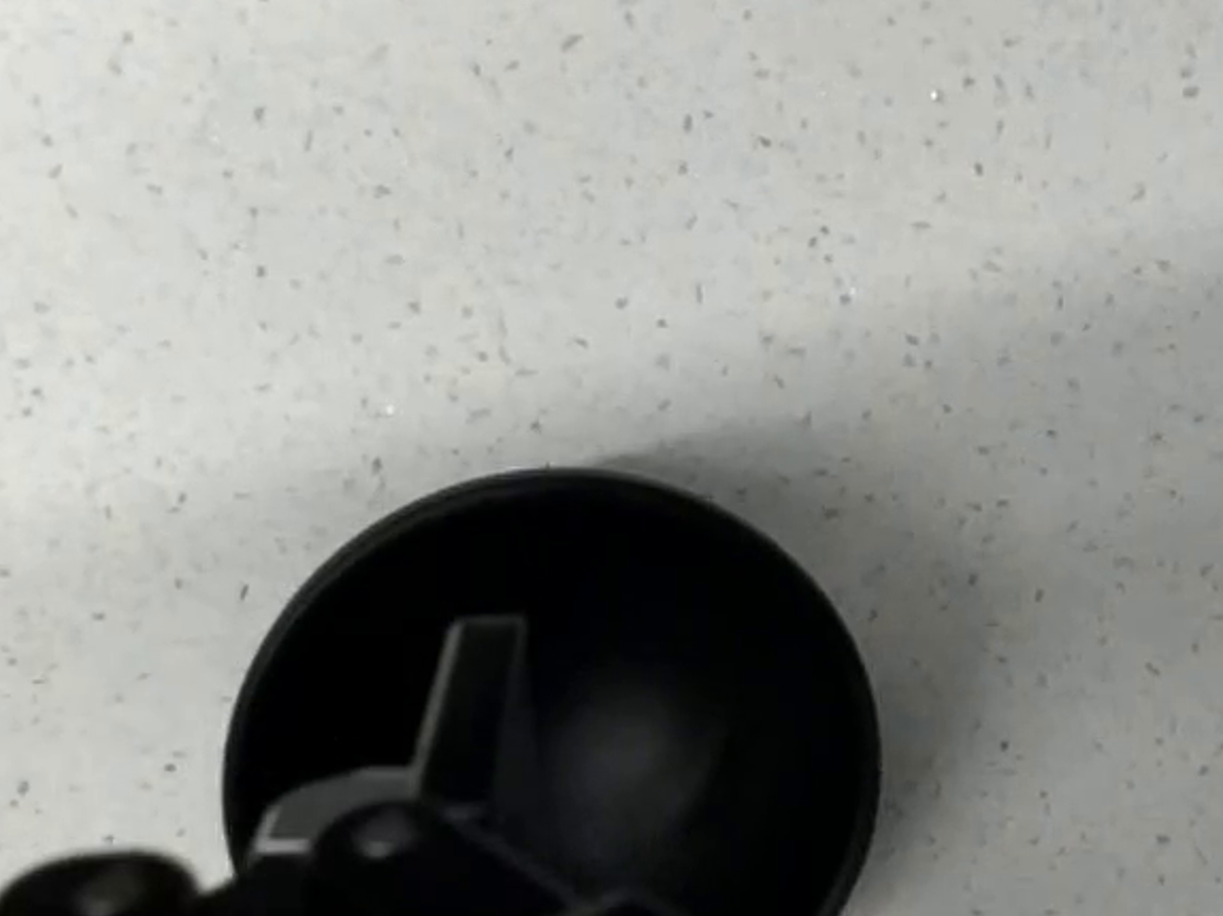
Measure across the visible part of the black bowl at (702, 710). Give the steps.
Real size ≈ 11.5 cm
Edge pixels: (271, 632), (879, 764)
Apparent size = sqrt((879 - 271)^2 + (764 - 632)^2) = 622 px
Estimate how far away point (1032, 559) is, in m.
0.356
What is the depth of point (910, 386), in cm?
34.2
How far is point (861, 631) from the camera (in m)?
0.355
